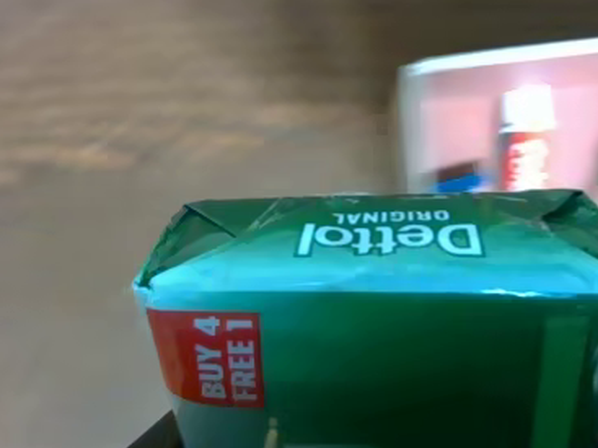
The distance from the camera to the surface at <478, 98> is 0.272m.
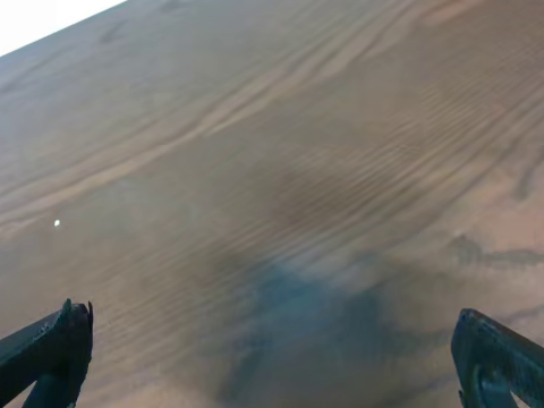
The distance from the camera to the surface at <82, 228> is 0.282m.
